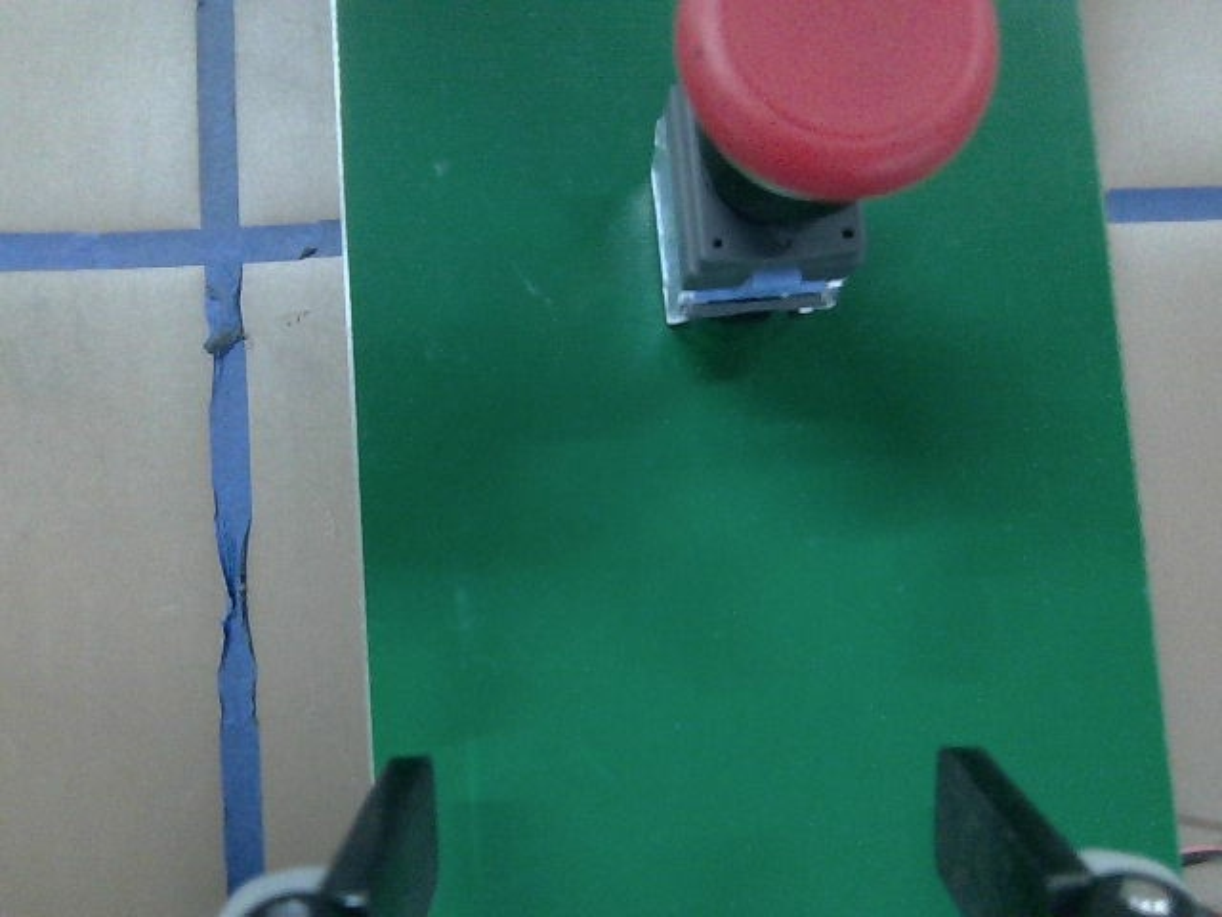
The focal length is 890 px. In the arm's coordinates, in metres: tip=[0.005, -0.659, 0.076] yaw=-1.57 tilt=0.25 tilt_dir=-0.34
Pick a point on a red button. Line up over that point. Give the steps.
Red button: pixel (837, 100)
Spot straight below the gripper: (676, 772)
Offset right in the picture ≈ 0.014 m
Offset up in the picture ≈ 0.095 m
Picture right, in the arm's axes = (cos(yaw), sin(yaw)) = (cos(-1.57), sin(-1.57)) = (0.001, -1.000)
Picture up, in the arm's axes = (-sin(yaw), cos(yaw)) = (1.000, 0.001)
Move = offset right × picture right + offset up × picture up = 0.014 × (0.001, -1.000) + 0.095 × (1.000, 0.001) = (0.095, -0.014) m
Goal = tip + move = (0.005, -0.659) + (0.095, -0.014) = (0.100, -0.673) m
Length of the move = √(0.095² + (-0.014)²) = 0.096 m
Lined up before moving (within 0.02 m)? 0.096 ≥ 0.02, so no
